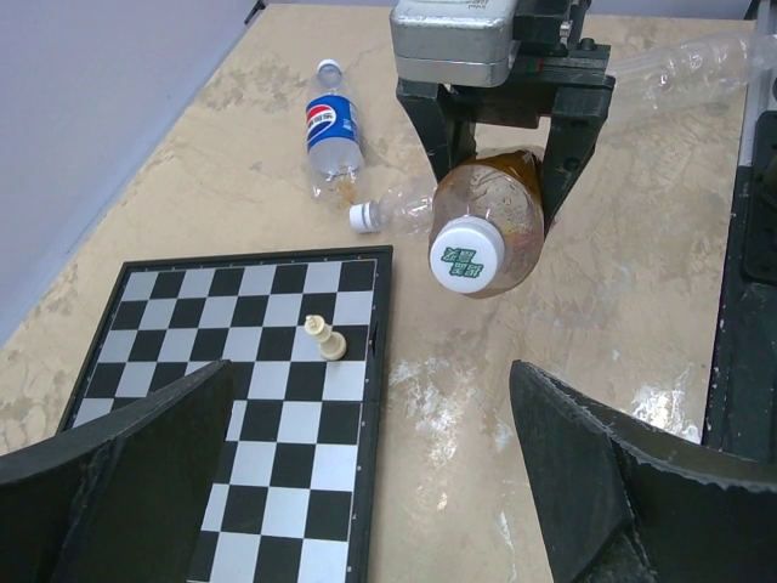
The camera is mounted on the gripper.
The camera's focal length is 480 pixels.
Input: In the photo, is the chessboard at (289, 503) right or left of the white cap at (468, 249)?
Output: Left
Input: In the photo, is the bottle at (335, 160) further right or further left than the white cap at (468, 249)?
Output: Left
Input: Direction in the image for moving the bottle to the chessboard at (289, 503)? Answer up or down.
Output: Down
